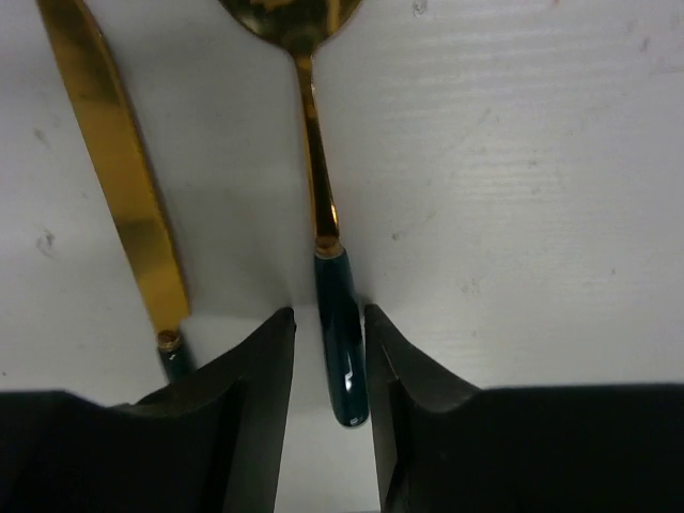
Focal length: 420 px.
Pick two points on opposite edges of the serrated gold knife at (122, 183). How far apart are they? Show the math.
True size ≈ 1.5 cm
Opposite edges: (104, 190), (151, 174)
Size in pixels = sqrt((151 - 104)^2 + (190 - 174)^2) = 50 px
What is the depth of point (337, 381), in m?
0.156
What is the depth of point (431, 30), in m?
0.103
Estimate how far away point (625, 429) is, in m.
0.032
